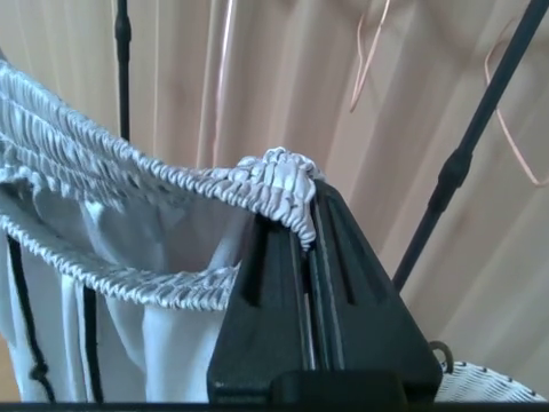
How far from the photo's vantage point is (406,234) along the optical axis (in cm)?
80.0

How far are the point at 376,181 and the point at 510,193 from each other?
0.788 ft

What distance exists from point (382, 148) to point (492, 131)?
0.19m

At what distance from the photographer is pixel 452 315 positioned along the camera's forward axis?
0.82 m

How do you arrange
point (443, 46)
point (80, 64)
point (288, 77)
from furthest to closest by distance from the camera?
1. point (80, 64)
2. point (288, 77)
3. point (443, 46)

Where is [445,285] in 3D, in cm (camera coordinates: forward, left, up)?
(79.8, -36.6, -17.0)

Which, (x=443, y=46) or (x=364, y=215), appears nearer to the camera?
(x=443, y=46)

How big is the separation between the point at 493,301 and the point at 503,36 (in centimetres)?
50.0

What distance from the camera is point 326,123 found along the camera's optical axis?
771mm

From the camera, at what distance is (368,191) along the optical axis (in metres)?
0.80

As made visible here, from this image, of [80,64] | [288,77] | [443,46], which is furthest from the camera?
[80,64]

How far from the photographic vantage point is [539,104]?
57.9 centimetres

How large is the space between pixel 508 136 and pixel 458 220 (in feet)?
0.60

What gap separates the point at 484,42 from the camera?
1.900 feet

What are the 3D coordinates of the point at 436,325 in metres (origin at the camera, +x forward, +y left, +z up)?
(0.854, -0.372, -0.275)

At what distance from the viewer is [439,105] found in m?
0.65

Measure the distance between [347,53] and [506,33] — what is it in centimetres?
25.1

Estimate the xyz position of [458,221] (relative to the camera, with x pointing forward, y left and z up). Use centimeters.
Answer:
(72.3, -35.6, -3.0)

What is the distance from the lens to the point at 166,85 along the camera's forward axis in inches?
36.74

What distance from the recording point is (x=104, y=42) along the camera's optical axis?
38.09 inches

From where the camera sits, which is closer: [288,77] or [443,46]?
[443,46]

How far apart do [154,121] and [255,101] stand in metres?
0.34

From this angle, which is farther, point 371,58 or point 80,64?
point 80,64
